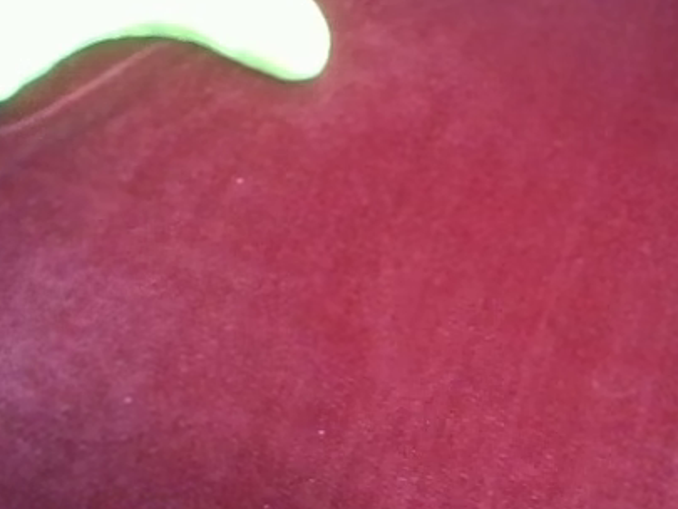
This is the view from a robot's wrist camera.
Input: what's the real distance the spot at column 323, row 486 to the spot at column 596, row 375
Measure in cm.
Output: Around 11.0 centimeters, point to point.
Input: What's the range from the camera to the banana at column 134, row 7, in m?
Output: Roughly 0.491 meters.
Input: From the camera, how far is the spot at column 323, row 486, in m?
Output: Somewhere near 0.371 meters.
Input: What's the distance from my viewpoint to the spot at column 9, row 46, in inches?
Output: 19.1 inches from the camera.
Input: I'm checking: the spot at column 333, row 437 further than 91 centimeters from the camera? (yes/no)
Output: no
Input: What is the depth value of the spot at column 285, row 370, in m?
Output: 0.398 meters, roughly.
